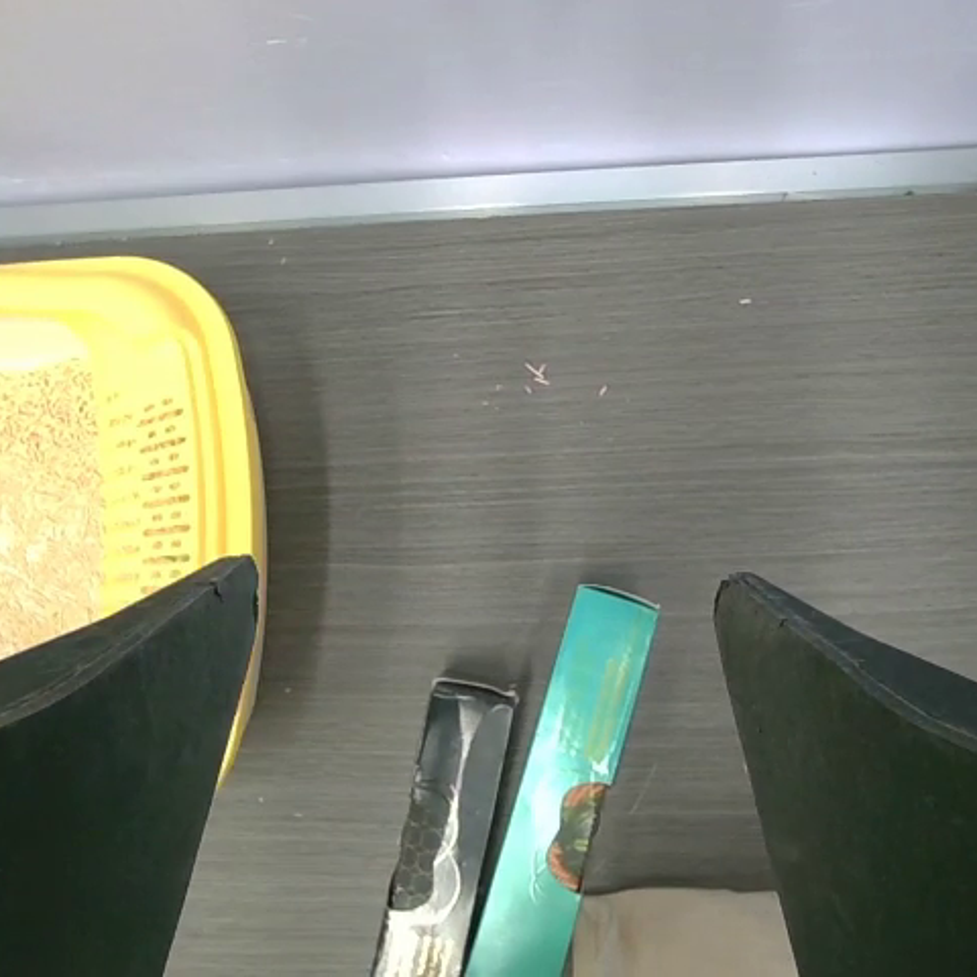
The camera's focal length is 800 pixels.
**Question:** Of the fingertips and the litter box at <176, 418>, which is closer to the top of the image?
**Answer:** the litter box at <176, 418>

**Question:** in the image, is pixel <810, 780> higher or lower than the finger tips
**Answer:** lower

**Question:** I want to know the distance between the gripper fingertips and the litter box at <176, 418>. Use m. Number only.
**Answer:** 0.253

